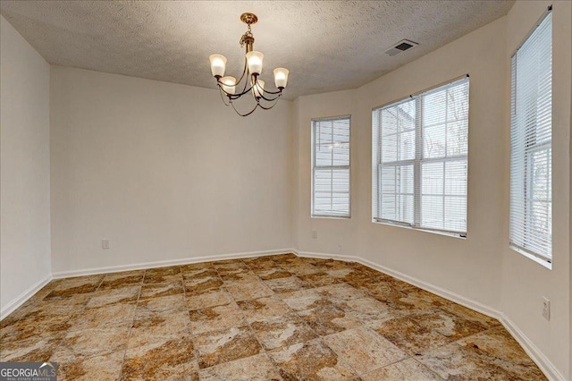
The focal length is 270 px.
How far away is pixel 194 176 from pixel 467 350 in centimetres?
386

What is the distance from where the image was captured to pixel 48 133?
3.49m

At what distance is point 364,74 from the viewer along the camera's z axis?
3844 mm

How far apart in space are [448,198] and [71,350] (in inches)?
146

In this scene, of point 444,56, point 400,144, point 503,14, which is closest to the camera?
point 503,14

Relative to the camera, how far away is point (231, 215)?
458 centimetres

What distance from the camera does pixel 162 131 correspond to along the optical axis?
4086mm

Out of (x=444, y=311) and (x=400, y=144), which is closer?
(x=444, y=311)

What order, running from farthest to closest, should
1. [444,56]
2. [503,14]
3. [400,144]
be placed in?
1. [400,144]
2. [444,56]
3. [503,14]

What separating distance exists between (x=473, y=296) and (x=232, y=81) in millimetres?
3212

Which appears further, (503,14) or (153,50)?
(153,50)

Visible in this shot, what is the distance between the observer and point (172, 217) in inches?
164

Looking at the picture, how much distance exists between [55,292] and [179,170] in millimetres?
2071

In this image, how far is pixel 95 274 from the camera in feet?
12.3

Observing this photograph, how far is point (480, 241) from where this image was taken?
2701 mm

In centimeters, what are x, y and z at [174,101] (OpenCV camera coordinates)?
(-168, -134, 415)

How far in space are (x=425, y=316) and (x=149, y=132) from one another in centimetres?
413

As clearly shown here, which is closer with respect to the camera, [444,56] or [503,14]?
[503,14]

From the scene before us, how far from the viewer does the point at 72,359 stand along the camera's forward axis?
1907 mm

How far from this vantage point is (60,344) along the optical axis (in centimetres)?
209

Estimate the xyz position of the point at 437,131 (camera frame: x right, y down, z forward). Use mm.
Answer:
(1756, -678, 3182)

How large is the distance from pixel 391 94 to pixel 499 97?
4.53 ft

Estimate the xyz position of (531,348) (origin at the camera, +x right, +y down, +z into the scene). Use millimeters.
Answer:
(1768, 1137, 1979)
